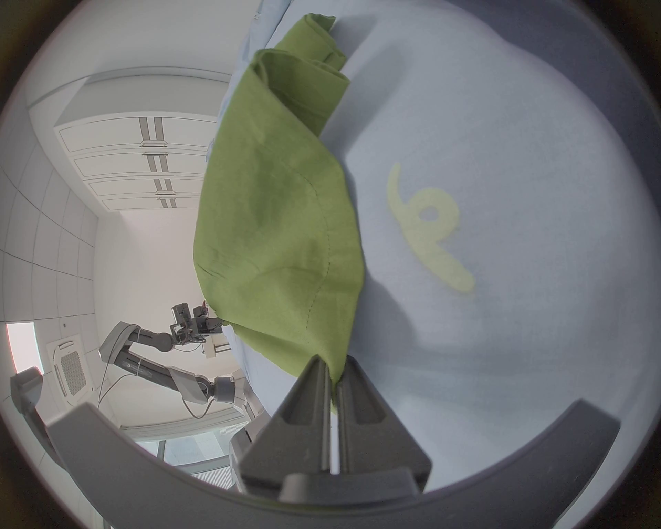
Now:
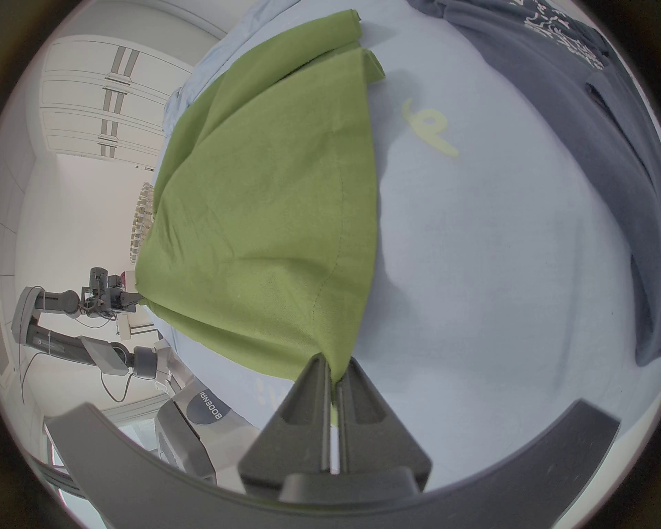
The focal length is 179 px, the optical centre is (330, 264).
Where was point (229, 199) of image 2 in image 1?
[247, 297]
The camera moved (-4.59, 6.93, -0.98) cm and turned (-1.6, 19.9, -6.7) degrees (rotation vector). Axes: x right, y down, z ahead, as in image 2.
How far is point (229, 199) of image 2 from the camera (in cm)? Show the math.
Match in image 1: (247, 297)
Lens distortion: too large to triangulate
Depth ≈ 13.3 cm
